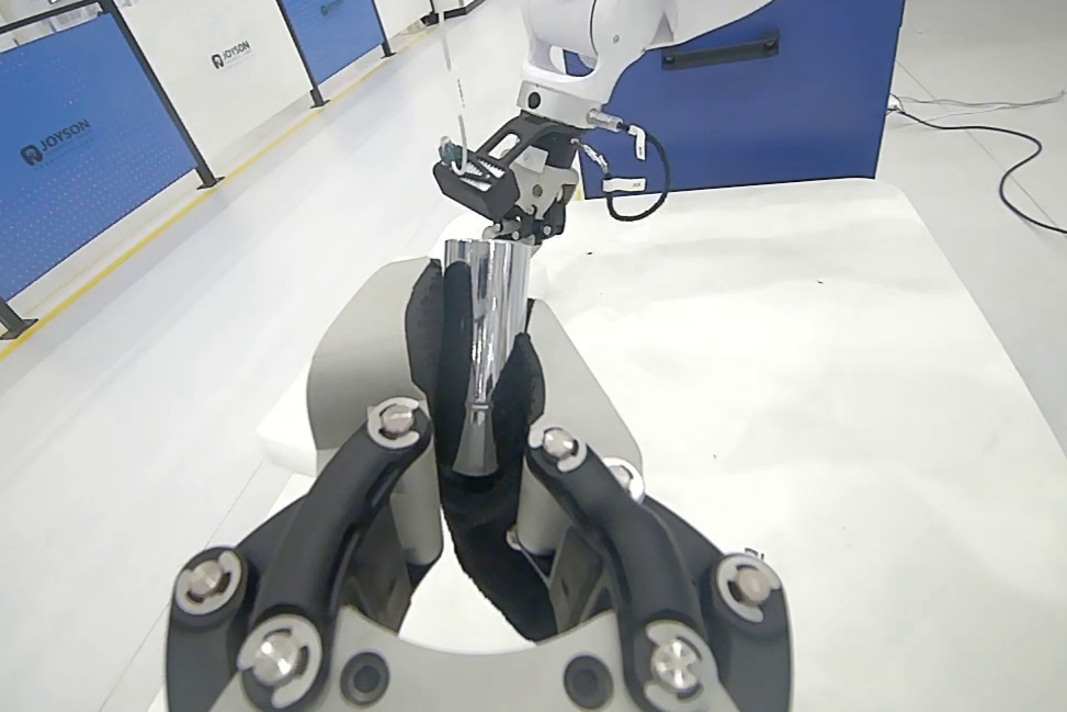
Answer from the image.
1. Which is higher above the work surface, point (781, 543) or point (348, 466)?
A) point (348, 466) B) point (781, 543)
A)
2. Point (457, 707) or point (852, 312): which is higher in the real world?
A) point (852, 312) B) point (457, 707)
B)
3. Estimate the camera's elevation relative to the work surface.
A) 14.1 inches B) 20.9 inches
A)
